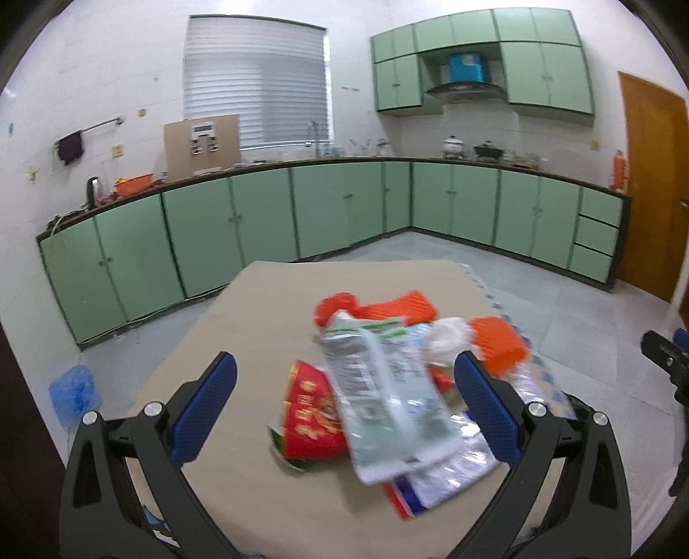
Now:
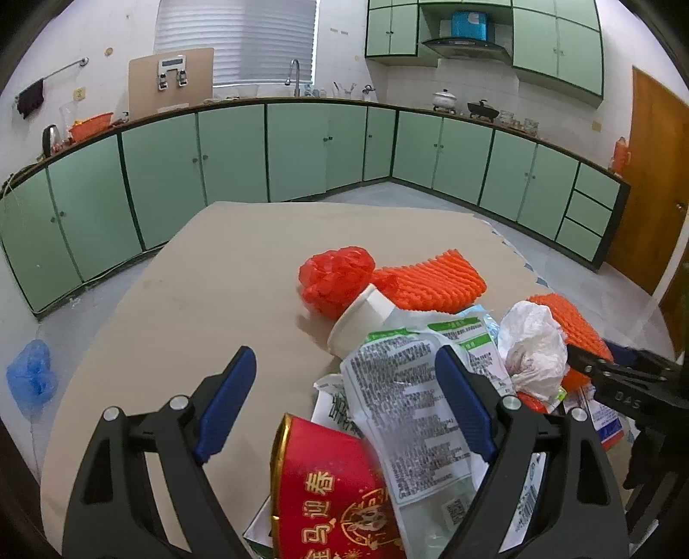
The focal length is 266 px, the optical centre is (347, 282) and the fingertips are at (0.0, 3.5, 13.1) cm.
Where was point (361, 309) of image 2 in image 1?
[333, 322]
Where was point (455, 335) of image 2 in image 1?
[380, 331]
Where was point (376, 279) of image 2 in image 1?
[356, 310]
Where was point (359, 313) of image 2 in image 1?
[332, 324]
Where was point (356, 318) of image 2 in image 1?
[330, 327]
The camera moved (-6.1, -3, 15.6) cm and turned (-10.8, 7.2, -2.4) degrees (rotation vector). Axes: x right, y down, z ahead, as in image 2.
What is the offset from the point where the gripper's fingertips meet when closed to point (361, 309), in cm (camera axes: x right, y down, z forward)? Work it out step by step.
Same point in image 1: (333, 322)
Lens distortion: small
With the camera's turn undone = (333, 322) rotated by (10.8, -7.2, 2.4) degrees = (299, 270)
Parallax in x = 299 - 361 = -62 px
Pixels from centre = 299 - 347 = -48 px
Depth = (focal length × move right - pixels from centre × move ahead) / parallax = (266 × (-6.1) - (-48) × 15.6) / (-62) = (-1622.6 - (-748.8)) / (-62) = -873.8 / (-62) = 14.1 cm
Right of the camera = (x - centre x) × depth / focal length = (361 - 347) × 14.1 / 266 = 0.7 cm
Down from the camera = (y - centre y) × depth / focal length = (309 - 282) × 14.1 / 266 = 1.4 cm
From the fingertips = (right, down, depth) - fingertips = (0.7, 1.4, 14.1) - (0.0, 3.5, 13.1) = (0.7, -2.1, 1.0) cm
Would the fingertips close on that exact spot? maybe
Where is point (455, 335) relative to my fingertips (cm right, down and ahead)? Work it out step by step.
Same point in image 1: (380, 331)
Lens distortion: small
With the camera's turn undone = (380, 331) rotated by (10.8, -7.2, 2.4) degrees = (345, 281)
Parallax in x = 345 - 455 = -110 px
Pixels from centre = 345 - 347 = -2 px
Depth = (focal length × move right - pixels from centre × move ahead) / parallax = (266 × (-6.1) - (-2) × 15.6) / (-110) = (-1622.6 - (-31.2)) / (-110) = -1591.4 / (-110) = 14.5 cm
Right of the camera ≈ 6.4 cm
Down from the camera ≈ 3.1 cm
From the fingertips = (right, down, depth) - fingertips = (6.4, 3.1, 14.5) - (0.0, 3.5, 13.1) = (6.4, -0.4, 1.4) cm
Would the fingertips close on that exact spot? no
